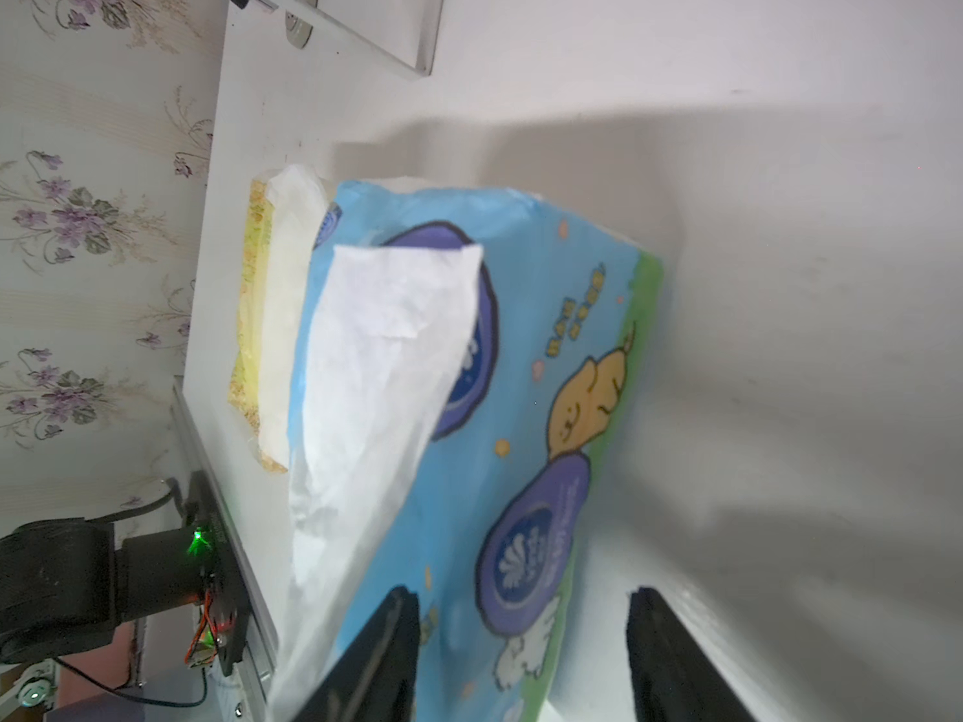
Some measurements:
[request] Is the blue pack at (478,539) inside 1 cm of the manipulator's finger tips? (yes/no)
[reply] No.
